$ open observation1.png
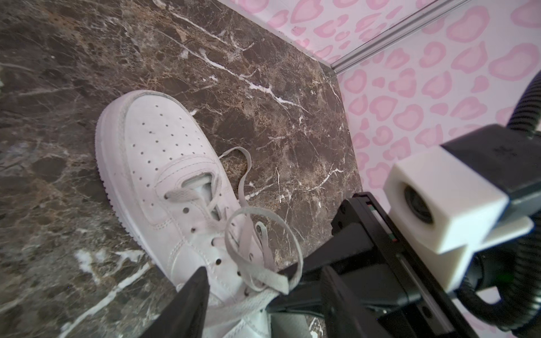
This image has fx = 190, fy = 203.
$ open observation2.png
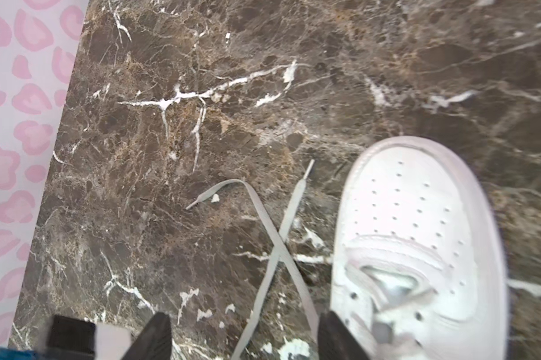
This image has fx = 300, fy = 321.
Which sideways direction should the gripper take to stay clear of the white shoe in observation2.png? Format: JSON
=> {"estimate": "left"}
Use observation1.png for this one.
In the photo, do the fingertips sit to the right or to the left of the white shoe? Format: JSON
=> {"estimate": "right"}
